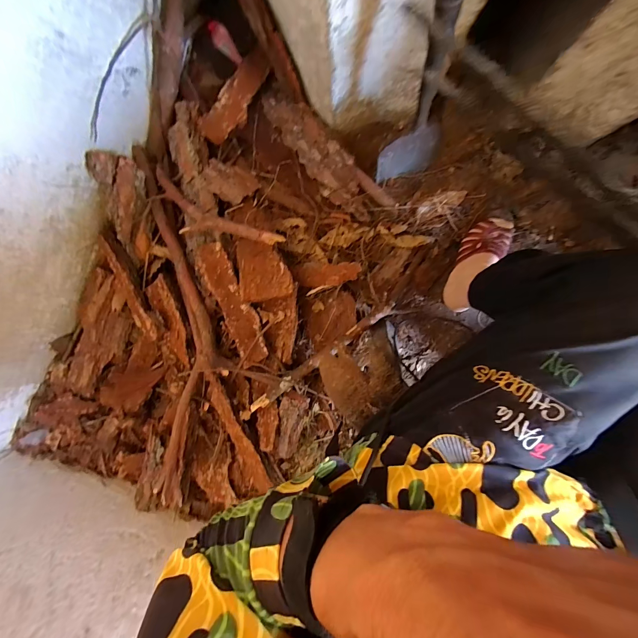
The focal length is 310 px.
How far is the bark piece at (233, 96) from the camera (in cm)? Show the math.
Endpoints: (266, 59), (207, 140)
True span ≈ 20.1 cm
Apparent span = √((266 − 207)² + (140 − 59)²) = 100 px
Distance from the camera = focal length × true span ÷ apparent span = 310 × 20.1 ÷ 100 = 62.3 cm
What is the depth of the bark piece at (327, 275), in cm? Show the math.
Endpoints: (292, 273), (359, 273)
True span ≈ 13.7 cm
Apparent span = 359 − 292 = 67 px
Distance from the camera = focal length × true span ÷ apparent span = 310 × 13.7 ÷ 67 = 63.4 cm
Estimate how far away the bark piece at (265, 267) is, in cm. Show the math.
Endpoints: (251, 240), (251, 303)
True span ≈ 12.4 cm
Apparent span = 303 − 240 = 63 px
Distance from the camera = focal length × true span ÷ apparent span = 310 × 12.4 ÷ 63 = 61.0 cm
